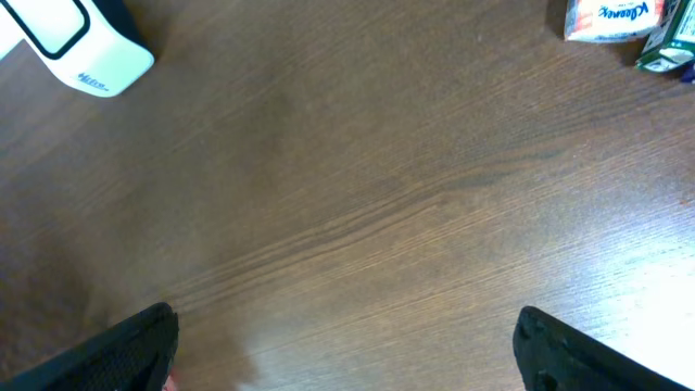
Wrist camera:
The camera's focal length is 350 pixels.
how much further does the gripper need to advance to be level with the green box at [669, 48]
Give it in mm.
180 mm.

which way to nudge the arm for the green box at [669, 48], left or right
Right.

Tell the distance of the fingers tips to the white barcode scanner at [80, 32]. Give it in mm.
410 mm.

